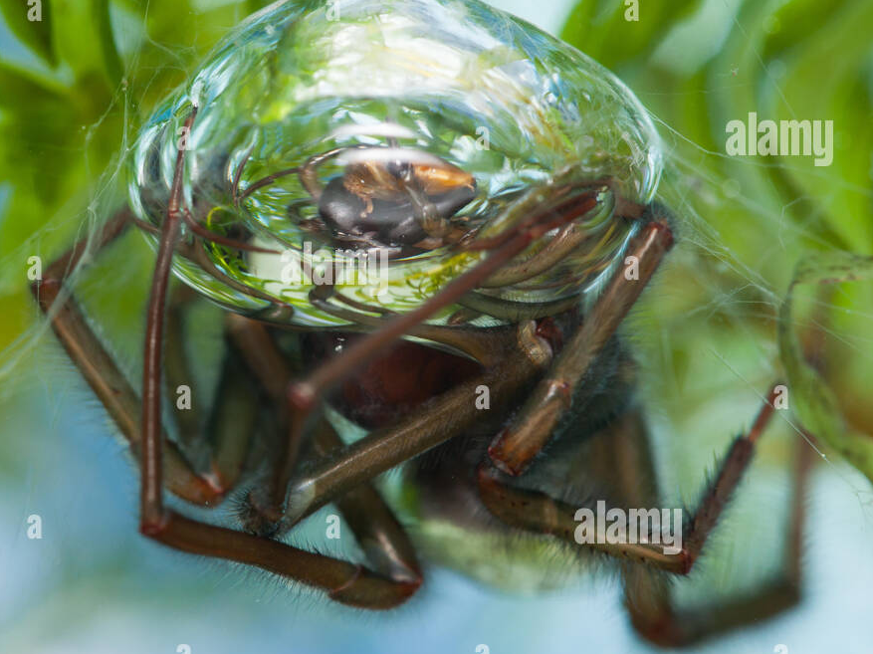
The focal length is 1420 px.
<question>Report the depth value at the green leaf at <829, 411>.
(A) 1.5 inches
(B) 0.9 inches</question>
<answer>(A) 1.5 inches</answer>
